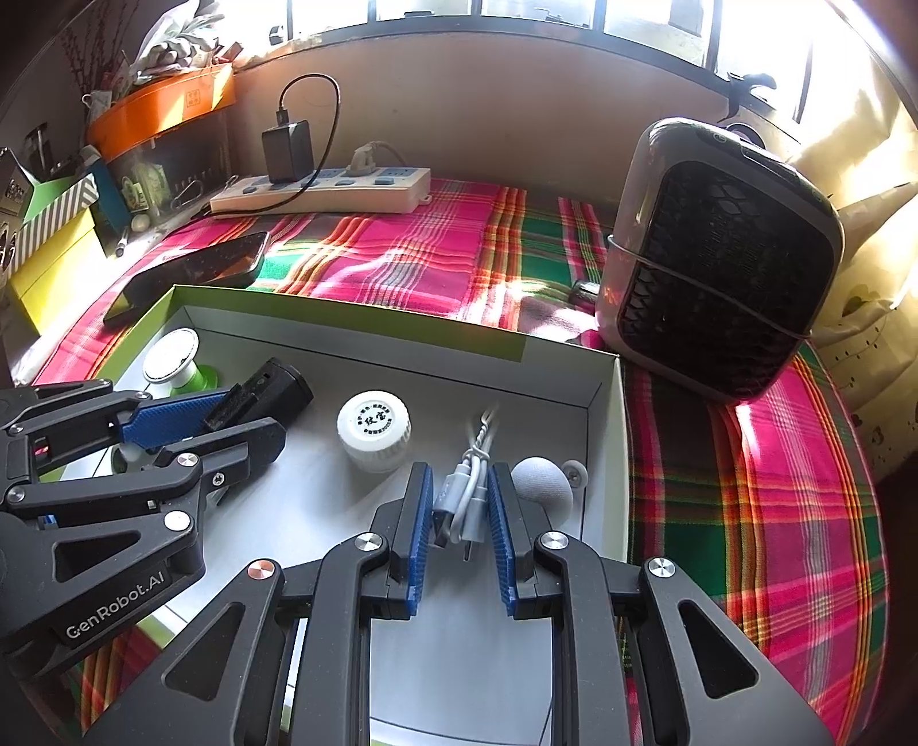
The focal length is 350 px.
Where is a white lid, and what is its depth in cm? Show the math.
Position in the image: (374, 426)
Edge pixels: (368, 391), (380, 472)
Size in the image = √((380 − 368)² + (472 − 391)²) = 82 px
Real size ≈ 3.0 cm
Depth = focal length × real size ÷ size in the image = 350 × 3.0 ÷ 82 = 12.8 cm
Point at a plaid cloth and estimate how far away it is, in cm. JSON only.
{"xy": [750, 470], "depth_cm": 13.4}
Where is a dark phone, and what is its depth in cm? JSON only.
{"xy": [234, 263], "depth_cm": 21.5}
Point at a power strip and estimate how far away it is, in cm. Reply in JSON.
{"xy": [387, 190], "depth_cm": 27.2}
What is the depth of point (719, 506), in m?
0.124
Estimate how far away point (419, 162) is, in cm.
38.6
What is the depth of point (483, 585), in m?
0.106
